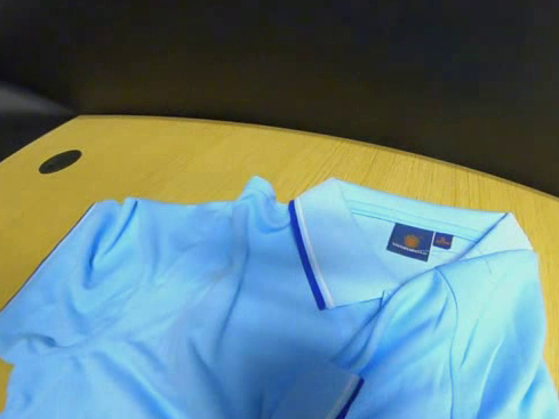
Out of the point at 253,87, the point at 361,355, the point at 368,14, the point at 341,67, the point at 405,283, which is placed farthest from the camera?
the point at 253,87

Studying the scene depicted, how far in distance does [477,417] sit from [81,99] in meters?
0.555

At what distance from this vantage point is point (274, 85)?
0.341 meters

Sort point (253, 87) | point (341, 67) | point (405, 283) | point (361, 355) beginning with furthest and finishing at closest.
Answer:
point (253, 87) → point (341, 67) → point (405, 283) → point (361, 355)

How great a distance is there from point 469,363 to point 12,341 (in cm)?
26.7

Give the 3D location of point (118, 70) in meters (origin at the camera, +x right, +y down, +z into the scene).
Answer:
(-0.188, -0.201, 0.383)

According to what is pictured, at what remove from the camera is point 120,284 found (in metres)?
0.207

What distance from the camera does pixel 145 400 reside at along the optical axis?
0.144 meters

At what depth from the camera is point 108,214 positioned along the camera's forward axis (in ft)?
0.811

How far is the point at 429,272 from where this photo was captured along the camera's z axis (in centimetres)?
20.0

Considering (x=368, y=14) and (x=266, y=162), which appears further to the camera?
(x=266, y=162)

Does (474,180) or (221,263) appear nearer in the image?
(221,263)

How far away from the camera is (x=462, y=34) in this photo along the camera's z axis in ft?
0.737

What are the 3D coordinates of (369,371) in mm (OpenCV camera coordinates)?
(44, 86, 154)

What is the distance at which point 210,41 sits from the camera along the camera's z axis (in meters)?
0.319

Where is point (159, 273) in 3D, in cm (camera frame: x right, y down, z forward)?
(-7.5, 4.3, 21.7)

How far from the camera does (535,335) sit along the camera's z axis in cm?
16.0

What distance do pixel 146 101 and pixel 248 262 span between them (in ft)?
1.051

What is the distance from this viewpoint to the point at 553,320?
19.6 cm

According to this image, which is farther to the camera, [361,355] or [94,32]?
[94,32]

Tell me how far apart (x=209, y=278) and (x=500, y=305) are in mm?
175

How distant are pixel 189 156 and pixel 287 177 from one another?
0.113 m
